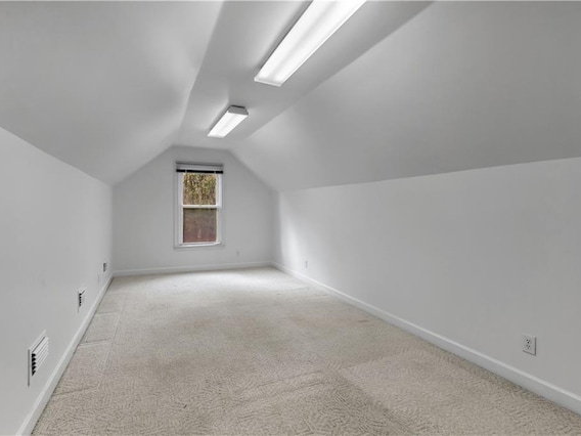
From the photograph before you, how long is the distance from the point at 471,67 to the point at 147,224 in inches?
201

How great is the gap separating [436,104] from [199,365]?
2575mm

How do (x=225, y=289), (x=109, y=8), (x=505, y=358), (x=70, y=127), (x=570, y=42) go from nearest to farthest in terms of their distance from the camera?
1. (x=109, y=8)
2. (x=570, y=42)
3. (x=70, y=127)
4. (x=505, y=358)
5. (x=225, y=289)

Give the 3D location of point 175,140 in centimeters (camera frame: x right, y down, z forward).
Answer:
(-187, -125, 474)

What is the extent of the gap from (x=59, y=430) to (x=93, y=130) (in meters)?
1.84

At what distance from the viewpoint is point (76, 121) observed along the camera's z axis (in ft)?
5.68

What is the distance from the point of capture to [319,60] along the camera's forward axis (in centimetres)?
210

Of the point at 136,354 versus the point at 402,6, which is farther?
the point at 136,354

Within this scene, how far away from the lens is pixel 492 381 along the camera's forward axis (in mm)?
2180

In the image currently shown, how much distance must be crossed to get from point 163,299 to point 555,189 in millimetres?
4073

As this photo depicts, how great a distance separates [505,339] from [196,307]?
3043 millimetres

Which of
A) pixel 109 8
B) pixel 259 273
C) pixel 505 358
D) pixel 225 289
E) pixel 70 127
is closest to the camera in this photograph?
pixel 109 8

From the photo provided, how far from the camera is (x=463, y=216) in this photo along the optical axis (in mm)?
2526

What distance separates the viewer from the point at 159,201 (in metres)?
5.31

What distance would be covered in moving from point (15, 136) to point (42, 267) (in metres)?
0.79

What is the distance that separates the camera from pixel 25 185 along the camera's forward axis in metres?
1.51

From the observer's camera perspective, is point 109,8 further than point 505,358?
No

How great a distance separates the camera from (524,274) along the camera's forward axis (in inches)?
84.2

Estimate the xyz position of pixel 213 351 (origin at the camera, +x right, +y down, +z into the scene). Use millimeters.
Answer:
(-667, 1144, 2524)

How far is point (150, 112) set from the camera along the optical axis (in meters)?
2.46

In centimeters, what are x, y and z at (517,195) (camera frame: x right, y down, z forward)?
(158, -15, 217)

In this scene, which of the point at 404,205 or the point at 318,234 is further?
the point at 318,234

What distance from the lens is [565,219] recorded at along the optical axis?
1.93 m
